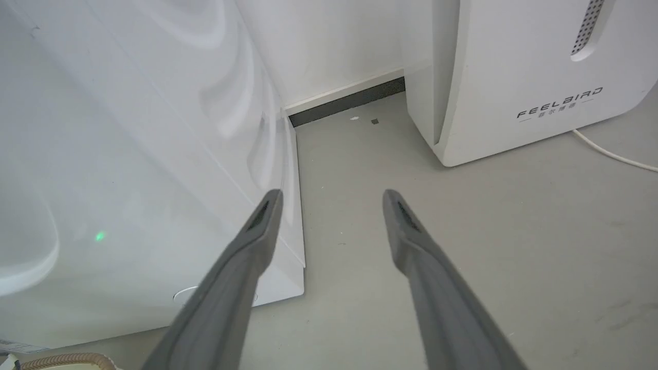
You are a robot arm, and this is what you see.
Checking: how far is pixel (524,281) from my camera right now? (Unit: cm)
around 34.5 cm
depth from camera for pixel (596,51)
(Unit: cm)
around 33.2 cm
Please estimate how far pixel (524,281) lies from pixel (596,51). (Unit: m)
around 0.339 m
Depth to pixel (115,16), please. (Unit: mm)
around 169 mm
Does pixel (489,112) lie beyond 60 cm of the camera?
no
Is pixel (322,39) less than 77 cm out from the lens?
yes
